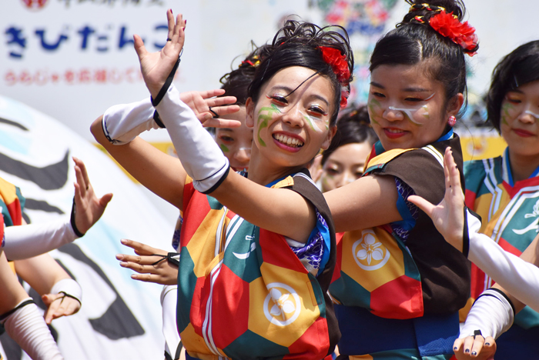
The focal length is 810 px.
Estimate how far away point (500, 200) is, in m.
1.81
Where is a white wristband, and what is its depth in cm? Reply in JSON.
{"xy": [192, 143], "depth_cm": 125.4}
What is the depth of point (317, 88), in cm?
145.9
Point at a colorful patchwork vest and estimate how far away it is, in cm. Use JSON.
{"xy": [402, 268], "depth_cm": 146.1}
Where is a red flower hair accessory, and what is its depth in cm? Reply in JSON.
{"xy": [455, 30], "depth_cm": 160.3}
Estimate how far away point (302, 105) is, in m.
1.45
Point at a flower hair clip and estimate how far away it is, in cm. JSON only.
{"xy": [338, 71], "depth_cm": 151.5}
